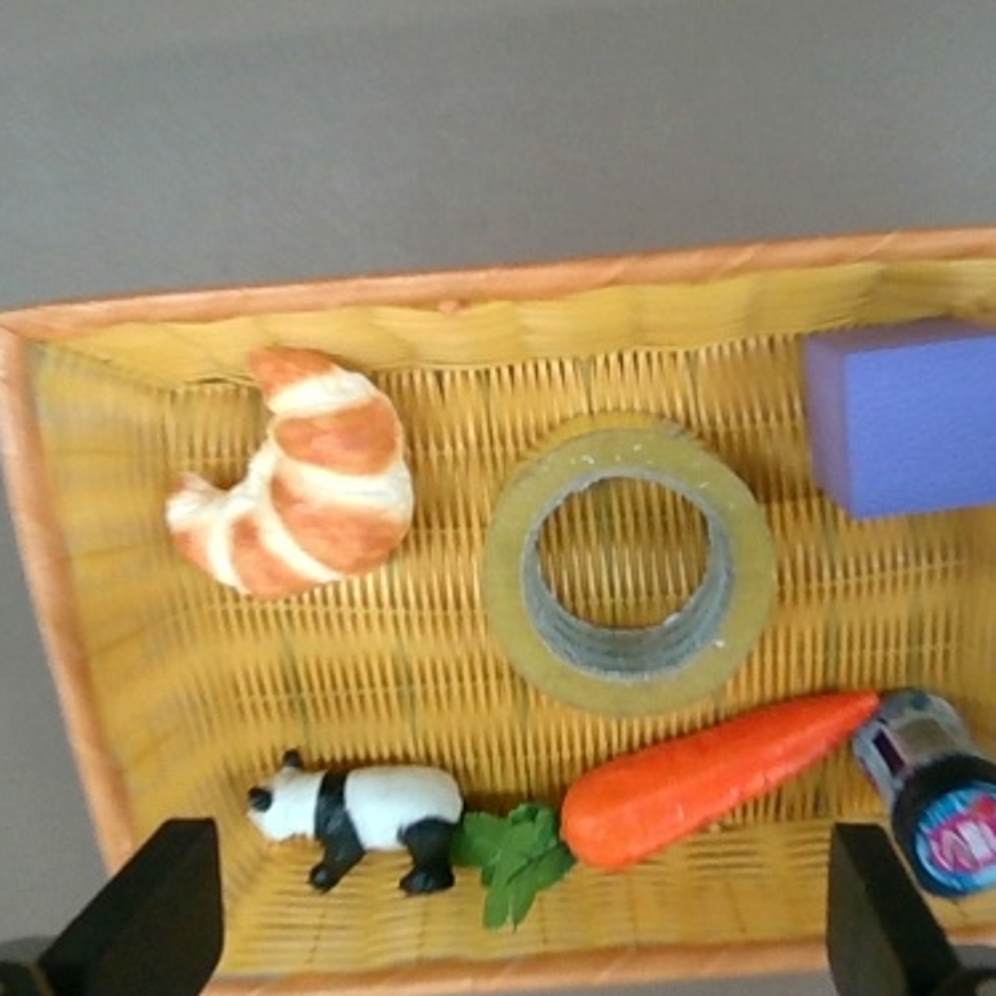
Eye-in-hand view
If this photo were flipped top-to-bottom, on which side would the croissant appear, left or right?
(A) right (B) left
B

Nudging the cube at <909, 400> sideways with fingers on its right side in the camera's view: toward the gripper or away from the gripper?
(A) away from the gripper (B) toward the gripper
B

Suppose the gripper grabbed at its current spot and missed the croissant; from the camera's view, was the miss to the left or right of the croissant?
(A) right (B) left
A

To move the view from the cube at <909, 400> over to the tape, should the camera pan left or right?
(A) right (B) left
B

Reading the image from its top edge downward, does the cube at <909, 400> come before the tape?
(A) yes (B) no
A

